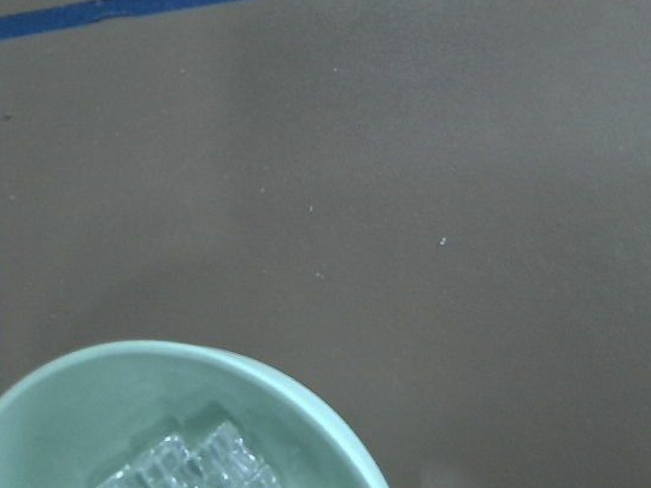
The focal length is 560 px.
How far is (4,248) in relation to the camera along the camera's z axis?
22.2cm

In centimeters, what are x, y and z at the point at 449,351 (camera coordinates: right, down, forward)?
(4.2, 3.7, 18.8)

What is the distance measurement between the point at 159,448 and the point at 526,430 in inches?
4.84

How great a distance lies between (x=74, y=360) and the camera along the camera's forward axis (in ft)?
0.616

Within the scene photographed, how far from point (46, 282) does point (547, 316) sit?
7.26 inches

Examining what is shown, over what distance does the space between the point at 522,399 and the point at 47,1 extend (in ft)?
0.774

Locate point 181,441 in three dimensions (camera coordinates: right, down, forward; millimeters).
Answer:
(-49, 67, 189)

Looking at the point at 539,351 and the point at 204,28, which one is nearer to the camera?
the point at 539,351

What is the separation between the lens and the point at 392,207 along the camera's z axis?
0.196 metres

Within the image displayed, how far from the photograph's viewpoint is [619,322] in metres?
0.179

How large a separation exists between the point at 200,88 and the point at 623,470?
0.649ft

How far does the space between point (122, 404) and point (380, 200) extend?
0.112m

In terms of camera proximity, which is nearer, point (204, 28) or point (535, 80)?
point (535, 80)

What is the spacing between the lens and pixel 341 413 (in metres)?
0.192

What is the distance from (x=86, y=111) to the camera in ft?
0.724

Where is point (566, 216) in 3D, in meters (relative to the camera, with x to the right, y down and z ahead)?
(0.081, -0.009, 0.185)

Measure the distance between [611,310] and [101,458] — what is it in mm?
178

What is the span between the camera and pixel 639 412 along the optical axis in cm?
17.6

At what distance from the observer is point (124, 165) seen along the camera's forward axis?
21.5 cm

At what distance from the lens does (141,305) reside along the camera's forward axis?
209 mm
